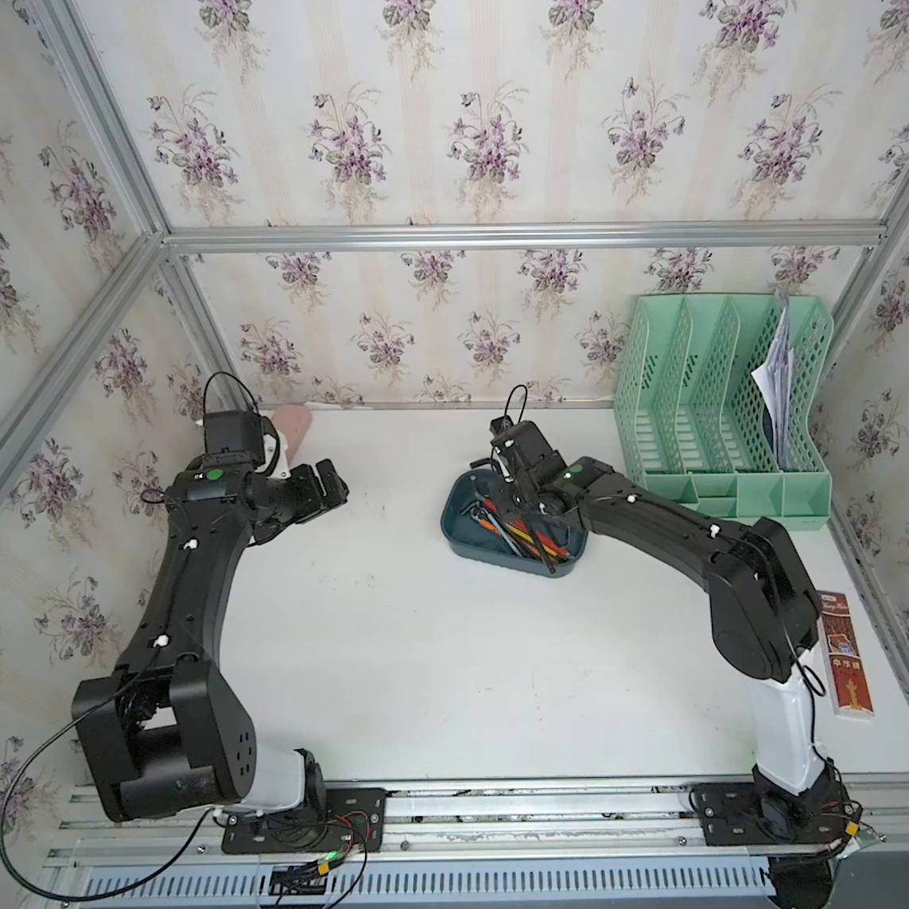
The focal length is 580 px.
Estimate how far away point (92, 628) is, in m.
0.821
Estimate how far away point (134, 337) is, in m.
0.918
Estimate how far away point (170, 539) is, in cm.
52.0
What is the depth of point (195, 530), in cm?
52.2
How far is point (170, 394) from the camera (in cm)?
103.1
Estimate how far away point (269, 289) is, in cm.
105.6
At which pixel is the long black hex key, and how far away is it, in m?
(499, 526), 1.016 m
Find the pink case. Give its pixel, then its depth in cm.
(292, 418), 117.7 cm
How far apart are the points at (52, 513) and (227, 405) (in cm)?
49.9
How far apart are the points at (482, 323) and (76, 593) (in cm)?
78.0
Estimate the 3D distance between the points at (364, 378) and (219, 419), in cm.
59.4
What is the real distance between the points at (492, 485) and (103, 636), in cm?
60.4
